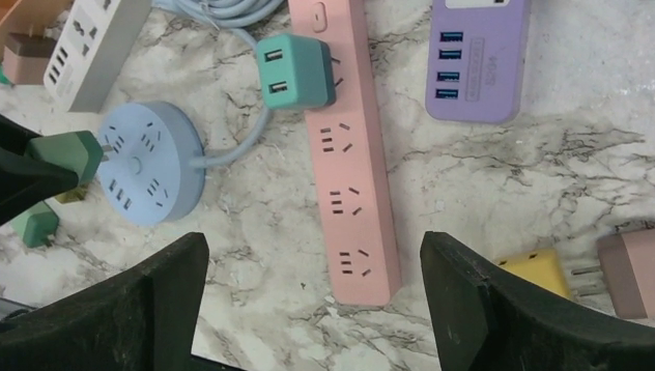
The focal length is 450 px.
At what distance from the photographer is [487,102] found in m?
0.243

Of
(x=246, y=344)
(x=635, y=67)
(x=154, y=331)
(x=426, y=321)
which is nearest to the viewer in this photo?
(x=154, y=331)

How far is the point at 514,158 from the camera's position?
269mm

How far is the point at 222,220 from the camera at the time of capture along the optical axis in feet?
1.286

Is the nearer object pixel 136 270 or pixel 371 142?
pixel 136 270

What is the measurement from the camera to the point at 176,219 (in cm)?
40.8

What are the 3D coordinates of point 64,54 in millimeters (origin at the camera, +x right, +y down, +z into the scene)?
(-241, -120, 413)

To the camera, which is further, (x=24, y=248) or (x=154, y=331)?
(x=24, y=248)

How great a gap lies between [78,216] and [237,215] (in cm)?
22.6

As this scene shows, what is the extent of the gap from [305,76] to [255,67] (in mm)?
107

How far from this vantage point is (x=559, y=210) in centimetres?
26.2

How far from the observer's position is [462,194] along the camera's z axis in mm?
288

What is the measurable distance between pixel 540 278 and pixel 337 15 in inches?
7.78

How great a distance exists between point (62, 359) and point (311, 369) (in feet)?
1.074

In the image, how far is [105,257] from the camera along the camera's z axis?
0.482 m

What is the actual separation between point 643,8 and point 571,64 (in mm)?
41

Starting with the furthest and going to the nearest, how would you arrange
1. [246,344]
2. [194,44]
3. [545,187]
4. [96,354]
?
1. [246,344]
2. [194,44]
3. [545,187]
4. [96,354]

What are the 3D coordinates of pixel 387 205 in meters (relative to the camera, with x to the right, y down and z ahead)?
(0.040, 0.013, 0.301)

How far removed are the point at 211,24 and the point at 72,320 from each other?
0.301 metres

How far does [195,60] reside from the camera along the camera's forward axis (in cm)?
37.9

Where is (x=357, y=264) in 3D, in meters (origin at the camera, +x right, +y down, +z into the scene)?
(0.020, 0.053, 0.302)

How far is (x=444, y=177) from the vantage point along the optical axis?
0.292m

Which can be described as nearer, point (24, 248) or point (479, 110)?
point (479, 110)
